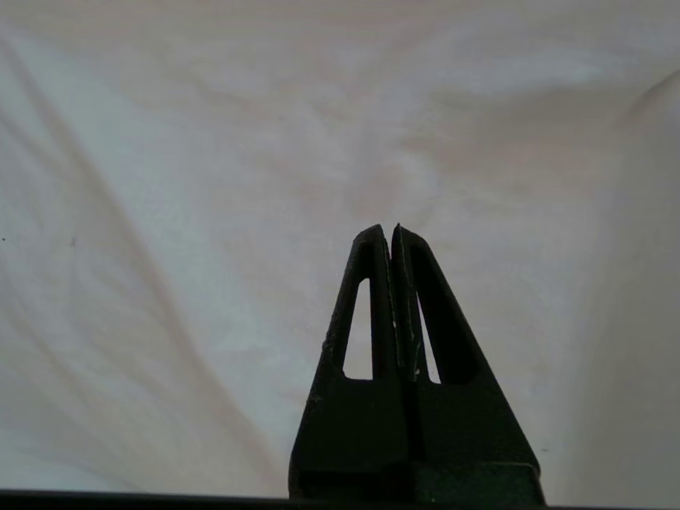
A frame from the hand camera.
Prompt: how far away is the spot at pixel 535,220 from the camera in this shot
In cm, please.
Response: 14.6

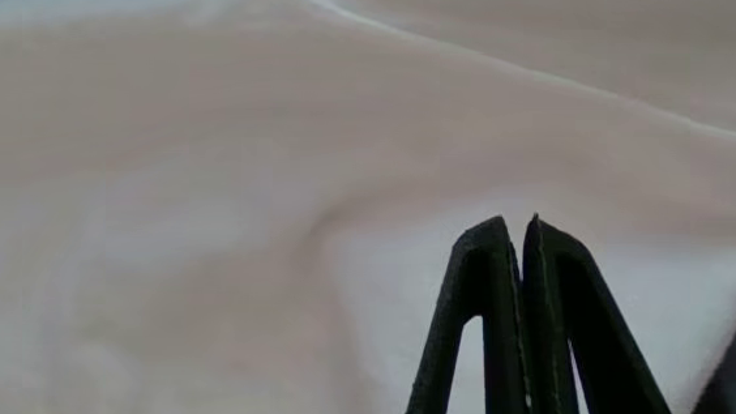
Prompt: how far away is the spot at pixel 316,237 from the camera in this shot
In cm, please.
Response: 19.5

